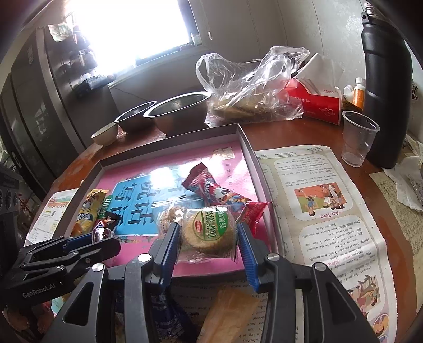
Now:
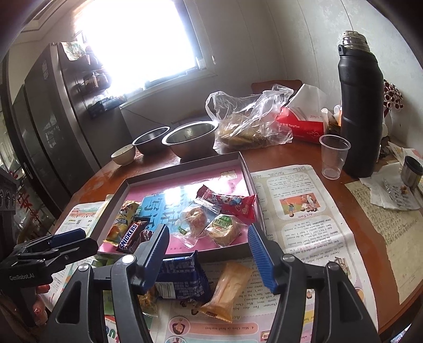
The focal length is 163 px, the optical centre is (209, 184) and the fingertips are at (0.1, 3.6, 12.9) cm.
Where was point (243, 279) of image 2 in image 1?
[243, 318]
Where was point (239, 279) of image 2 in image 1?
[236, 319]
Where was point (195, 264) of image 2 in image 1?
[166, 299]
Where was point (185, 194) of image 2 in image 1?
[165, 178]
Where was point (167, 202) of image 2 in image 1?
[142, 190]
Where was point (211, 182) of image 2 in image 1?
[201, 162]
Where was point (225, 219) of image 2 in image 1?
[219, 217]
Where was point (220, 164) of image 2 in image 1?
[213, 140]
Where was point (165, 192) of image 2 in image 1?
[141, 176]
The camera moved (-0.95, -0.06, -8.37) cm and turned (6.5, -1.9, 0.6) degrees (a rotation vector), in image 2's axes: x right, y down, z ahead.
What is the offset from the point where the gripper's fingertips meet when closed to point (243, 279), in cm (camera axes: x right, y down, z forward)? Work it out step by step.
In image 1: (243, 318)
Lens distortion: too large to triangulate
Depth by eye ~ 15.8 cm
Right of the camera ~ 3.8 cm
Down from the camera ~ 10.7 cm
Offset = (right, down, depth) - fingertips = (3.8, 10.7, 15.8) - (0.1, 3.6, 12.9) = (3.7, 7.1, 2.9) cm
Would closing now pinch that exact spot? no
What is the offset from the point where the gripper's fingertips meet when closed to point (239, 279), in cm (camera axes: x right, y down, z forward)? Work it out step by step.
In image 1: (236, 319)
Lens distortion: too large to triangulate
Depth by eye ~ 15.7 cm
Right of the camera ~ 3.3 cm
Down from the camera ~ 10.7 cm
Offset = (right, down, depth) - fingertips = (3.3, 10.7, 15.7) - (0.1, 3.6, 12.9) = (3.2, 7.1, 2.8) cm
Would closing now pinch that exact spot? no
